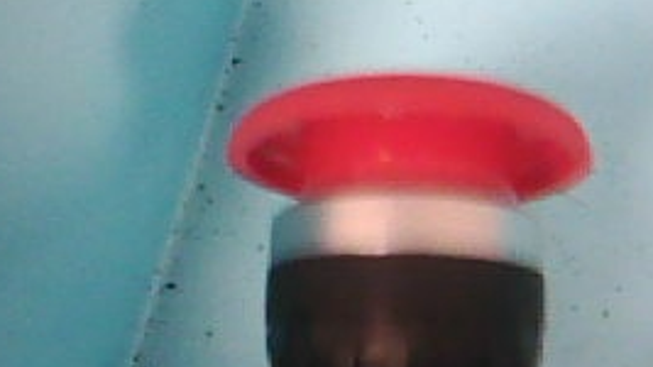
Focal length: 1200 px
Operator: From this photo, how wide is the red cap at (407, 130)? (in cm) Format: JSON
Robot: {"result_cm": 1.1}
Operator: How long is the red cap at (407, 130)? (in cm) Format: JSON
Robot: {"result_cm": 3.7}
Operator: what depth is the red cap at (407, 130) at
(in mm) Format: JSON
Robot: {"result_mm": 117}
